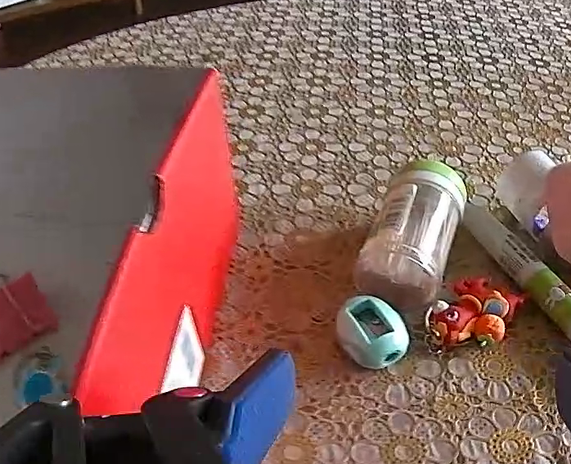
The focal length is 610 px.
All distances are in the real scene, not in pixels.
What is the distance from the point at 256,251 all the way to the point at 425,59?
26.5cm

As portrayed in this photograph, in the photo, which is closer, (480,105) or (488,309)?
(488,309)

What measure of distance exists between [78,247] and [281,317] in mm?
139

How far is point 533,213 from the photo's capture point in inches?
12.76

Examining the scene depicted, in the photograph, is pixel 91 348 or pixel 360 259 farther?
pixel 360 259

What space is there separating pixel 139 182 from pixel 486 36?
370mm

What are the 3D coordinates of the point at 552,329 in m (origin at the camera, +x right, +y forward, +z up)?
(0.138, 0.297, -0.052)

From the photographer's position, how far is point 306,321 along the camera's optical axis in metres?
0.32

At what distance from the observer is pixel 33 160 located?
0.36m

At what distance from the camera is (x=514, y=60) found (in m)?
0.51

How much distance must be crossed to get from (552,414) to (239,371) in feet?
0.50

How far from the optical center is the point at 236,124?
0.46 metres

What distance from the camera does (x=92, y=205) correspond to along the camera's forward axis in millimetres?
372

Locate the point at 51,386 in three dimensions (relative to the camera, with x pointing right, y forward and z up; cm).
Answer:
(-11.5, 27.4, -7.3)

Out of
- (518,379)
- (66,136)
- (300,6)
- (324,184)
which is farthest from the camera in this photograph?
(300,6)

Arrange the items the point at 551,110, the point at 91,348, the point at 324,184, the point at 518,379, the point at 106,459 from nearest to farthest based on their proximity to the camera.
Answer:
the point at 106,459 → the point at 91,348 → the point at 518,379 → the point at 324,184 → the point at 551,110

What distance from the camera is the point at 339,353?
302mm

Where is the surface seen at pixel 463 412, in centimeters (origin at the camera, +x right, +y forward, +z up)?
(8.0, 27.0, -8.5)

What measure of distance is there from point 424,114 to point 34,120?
0.919 ft

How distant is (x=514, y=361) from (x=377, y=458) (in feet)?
0.29

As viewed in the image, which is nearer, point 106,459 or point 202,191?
point 106,459

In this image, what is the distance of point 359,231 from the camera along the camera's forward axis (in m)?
0.36

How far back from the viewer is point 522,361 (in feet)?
0.94
